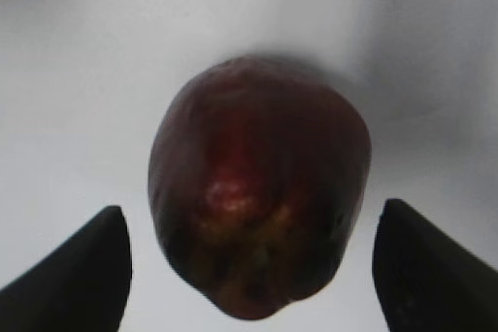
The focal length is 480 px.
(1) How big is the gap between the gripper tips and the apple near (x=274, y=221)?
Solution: My estimate: 15 mm.
